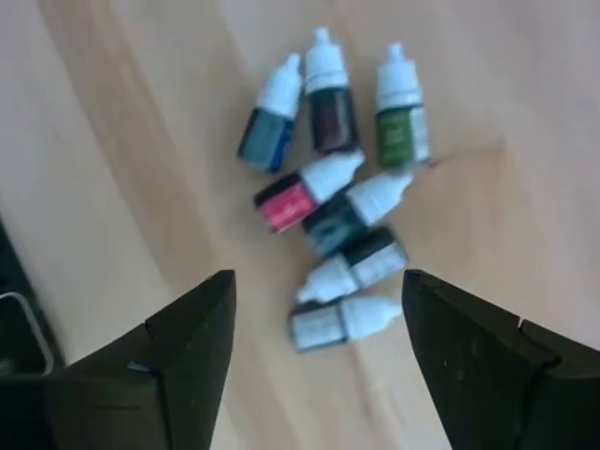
Q: How far is point x=568, y=168 from where the picture was taken? Measure in m.
A: Somewhere near 0.169 meters.
Q: Who is nearer to the camera, point x=284, y=316 or point x=344, y=141?
A: Pretty sure it's point x=344, y=141.
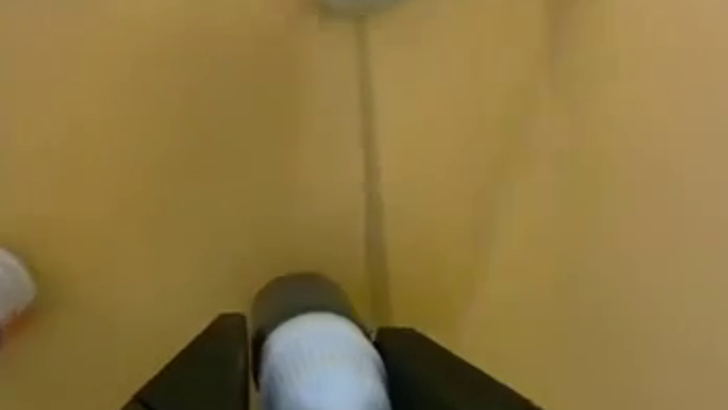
Q: How far is point x=312, y=314 from where the picture was taken? Measure in m.
A: Somewhere near 0.097 meters.
Q: Who is nearer to the camera, point x=91, y=388 or point x=457, y=402?
A: Pretty sure it's point x=457, y=402.
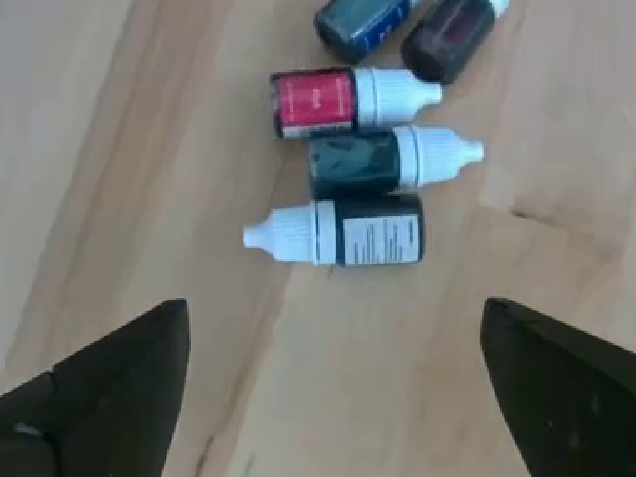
Q: How far is point x=161, y=144 from where the picture was taken? Measure in m.
A: Somewhere near 0.164 meters.
Q: Who is nearer to the camera, point x=84, y=454 or point x=538, y=287?
A: Pretty sure it's point x=84, y=454.
